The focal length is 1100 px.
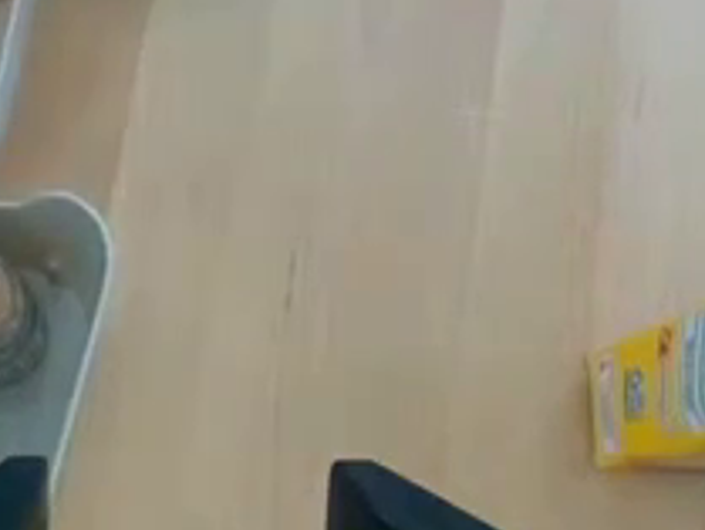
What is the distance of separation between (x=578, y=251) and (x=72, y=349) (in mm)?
198

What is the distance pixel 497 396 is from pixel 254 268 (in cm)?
10.1

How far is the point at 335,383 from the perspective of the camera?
1.364 feet

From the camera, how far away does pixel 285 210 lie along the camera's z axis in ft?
1.416

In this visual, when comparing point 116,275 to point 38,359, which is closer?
point 38,359

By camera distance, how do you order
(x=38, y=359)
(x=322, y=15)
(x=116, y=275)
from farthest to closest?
(x=322, y=15)
(x=116, y=275)
(x=38, y=359)

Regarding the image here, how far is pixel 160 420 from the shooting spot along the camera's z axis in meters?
0.397

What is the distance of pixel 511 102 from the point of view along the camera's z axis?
465 mm

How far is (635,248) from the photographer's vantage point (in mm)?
458

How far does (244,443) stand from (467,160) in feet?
0.472

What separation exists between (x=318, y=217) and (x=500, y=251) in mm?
71

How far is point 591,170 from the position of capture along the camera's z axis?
1.521 feet

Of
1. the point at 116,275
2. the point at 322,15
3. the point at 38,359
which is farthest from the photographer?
the point at 322,15

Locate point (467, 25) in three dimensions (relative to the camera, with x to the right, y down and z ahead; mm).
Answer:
(43, -97, 472)

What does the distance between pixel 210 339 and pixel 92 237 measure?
0.280 feet

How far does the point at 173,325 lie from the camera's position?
40.9 centimetres

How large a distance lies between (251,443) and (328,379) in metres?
0.038

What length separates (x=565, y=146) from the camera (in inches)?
18.29

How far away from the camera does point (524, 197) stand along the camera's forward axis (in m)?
0.454

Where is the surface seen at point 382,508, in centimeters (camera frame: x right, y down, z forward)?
(0.2, 2.0, 9.4)

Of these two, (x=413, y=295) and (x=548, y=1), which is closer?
(x=413, y=295)

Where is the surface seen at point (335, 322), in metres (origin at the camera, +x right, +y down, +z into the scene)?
(-0.008, 0.022, 0.423)

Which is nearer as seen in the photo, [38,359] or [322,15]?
[38,359]
